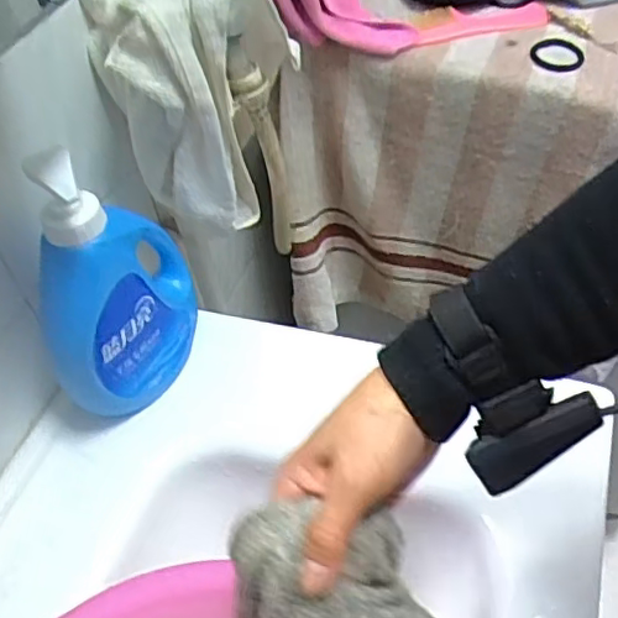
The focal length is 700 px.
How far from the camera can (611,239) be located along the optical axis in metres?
0.326

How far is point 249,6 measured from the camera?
0.551 metres

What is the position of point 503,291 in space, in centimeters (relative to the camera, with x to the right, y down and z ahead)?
(9.8, -0.9, 35.0)

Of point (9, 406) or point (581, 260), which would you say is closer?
point (581, 260)

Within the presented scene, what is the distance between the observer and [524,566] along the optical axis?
517 mm

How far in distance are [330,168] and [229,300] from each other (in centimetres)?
20.2

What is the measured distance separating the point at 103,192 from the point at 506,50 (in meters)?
0.441

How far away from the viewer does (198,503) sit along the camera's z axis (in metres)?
0.613

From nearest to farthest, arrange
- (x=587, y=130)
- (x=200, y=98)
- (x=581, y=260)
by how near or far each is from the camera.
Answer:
(x=581, y=260) < (x=200, y=98) < (x=587, y=130)

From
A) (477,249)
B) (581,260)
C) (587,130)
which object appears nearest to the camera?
(581,260)

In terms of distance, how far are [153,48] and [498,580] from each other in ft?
1.582

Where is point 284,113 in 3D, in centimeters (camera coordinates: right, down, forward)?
(-2.8, -22.6, 81.6)

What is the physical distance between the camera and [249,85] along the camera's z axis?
0.605 metres

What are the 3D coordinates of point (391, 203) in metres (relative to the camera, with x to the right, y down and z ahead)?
(0.098, -0.126, 0.838)

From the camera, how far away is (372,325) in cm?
96.4

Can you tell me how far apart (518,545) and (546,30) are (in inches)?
21.90

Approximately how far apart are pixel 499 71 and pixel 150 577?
580 mm

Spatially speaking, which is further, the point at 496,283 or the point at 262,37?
the point at 262,37

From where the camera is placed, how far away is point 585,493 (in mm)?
520

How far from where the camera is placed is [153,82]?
21.91 inches

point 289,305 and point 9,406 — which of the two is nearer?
point 9,406

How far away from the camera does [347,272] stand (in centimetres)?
97.9

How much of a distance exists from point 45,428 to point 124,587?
174 mm
